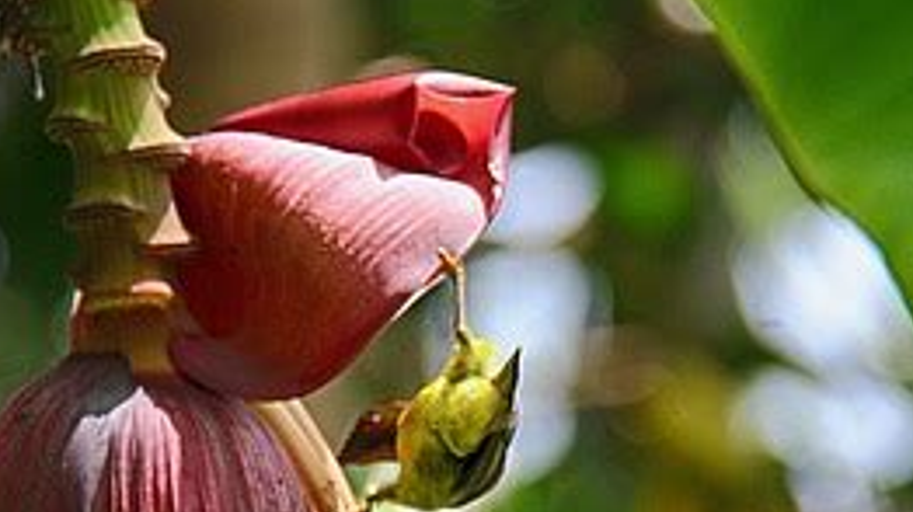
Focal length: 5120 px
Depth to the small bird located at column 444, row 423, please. around 127.5 cm
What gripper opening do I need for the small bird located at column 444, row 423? around 3.5 cm
